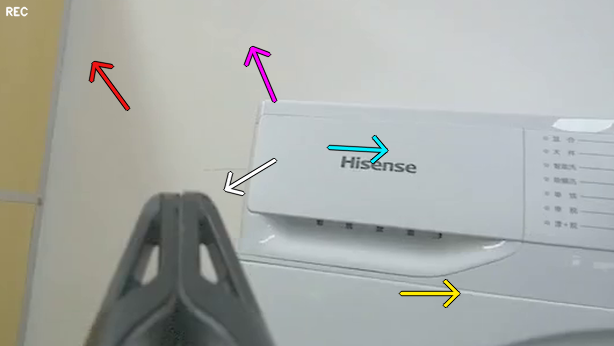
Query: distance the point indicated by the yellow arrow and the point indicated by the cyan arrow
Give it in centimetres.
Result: 11.4
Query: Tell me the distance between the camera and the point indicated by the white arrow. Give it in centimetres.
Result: 93.8
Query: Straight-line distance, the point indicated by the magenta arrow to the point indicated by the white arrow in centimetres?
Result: 24.3
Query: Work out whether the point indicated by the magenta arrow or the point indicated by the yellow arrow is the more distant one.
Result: point indicated by the magenta arrow
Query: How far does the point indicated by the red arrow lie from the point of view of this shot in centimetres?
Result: 98.7
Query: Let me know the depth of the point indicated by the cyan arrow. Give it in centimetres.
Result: 45.0
